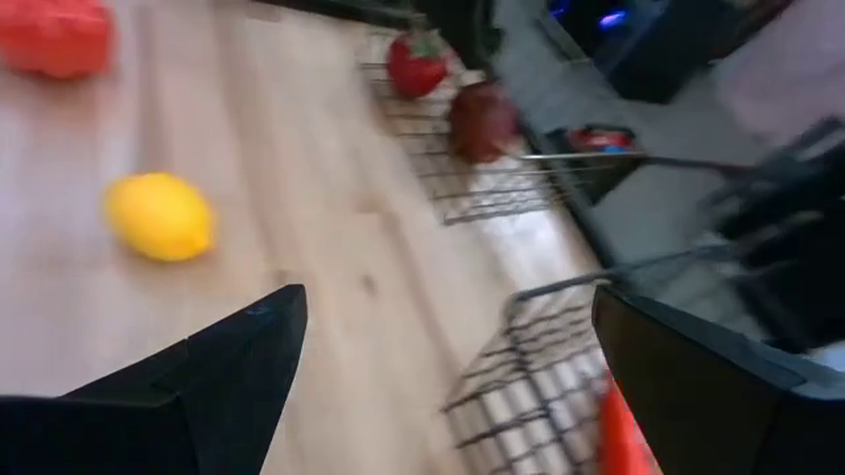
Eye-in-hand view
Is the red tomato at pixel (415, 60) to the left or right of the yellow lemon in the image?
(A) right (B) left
A
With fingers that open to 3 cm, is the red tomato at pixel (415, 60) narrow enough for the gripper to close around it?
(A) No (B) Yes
A
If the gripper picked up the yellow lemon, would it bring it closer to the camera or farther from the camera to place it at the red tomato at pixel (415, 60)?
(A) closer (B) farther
B
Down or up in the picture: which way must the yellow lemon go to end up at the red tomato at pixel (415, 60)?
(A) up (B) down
A
